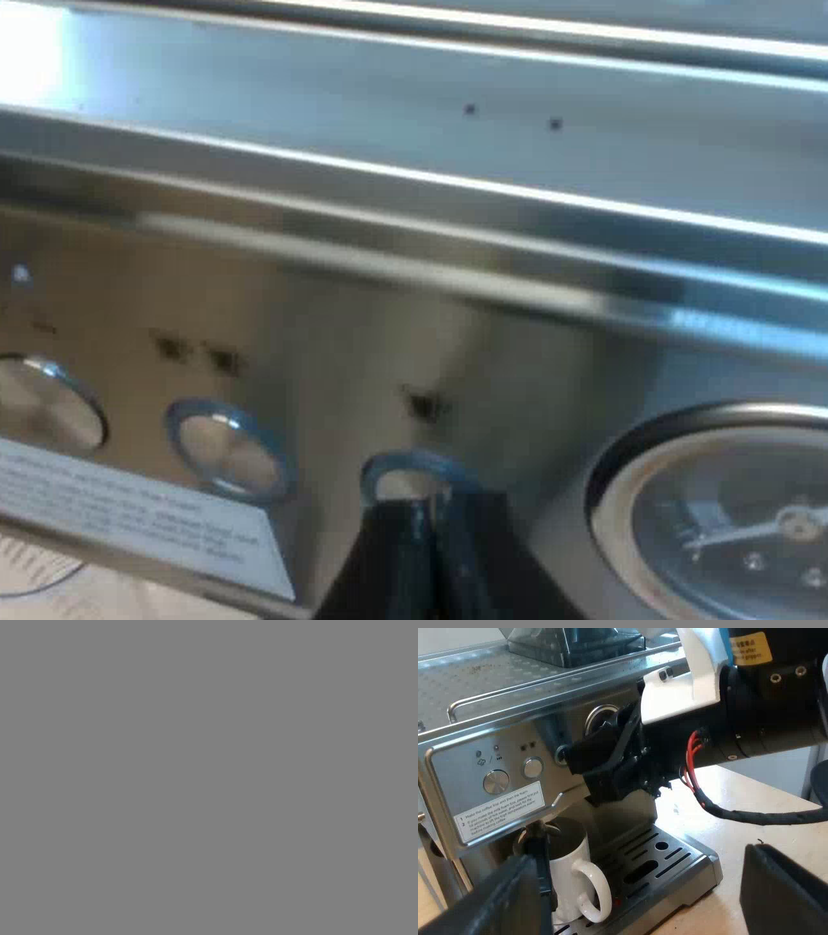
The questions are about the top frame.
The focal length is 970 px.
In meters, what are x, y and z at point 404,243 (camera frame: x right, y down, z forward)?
(-0.001, -0.007, 0.098)

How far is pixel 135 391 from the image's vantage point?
5.23 inches

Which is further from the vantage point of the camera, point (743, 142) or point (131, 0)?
point (131, 0)

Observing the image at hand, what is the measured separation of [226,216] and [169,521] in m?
0.069

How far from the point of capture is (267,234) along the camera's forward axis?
0.104 m

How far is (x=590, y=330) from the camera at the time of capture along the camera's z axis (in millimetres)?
96

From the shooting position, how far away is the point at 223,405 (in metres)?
0.128

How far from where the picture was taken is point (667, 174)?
0.302 ft

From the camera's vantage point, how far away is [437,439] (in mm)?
116

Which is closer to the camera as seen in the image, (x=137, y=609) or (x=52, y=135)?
(x=52, y=135)

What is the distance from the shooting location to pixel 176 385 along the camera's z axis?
0.421ft

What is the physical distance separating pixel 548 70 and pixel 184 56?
0.041 m

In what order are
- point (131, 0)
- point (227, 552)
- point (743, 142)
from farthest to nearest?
point (227, 552) → point (131, 0) → point (743, 142)

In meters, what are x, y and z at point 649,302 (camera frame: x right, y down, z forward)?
(0.022, -0.001, 0.092)

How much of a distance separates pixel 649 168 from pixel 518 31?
0.073 feet

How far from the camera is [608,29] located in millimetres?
102

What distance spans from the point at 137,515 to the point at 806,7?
0.396 ft

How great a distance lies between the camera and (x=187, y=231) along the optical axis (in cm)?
10.8

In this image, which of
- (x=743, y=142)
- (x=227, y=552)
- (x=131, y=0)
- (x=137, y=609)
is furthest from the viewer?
(x=137, y=609)

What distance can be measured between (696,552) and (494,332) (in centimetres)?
3.9

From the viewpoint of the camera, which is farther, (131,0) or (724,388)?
(131,0)

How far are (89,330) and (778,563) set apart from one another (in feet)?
0.293

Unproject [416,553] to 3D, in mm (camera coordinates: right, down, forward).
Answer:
(0, 25, 100)
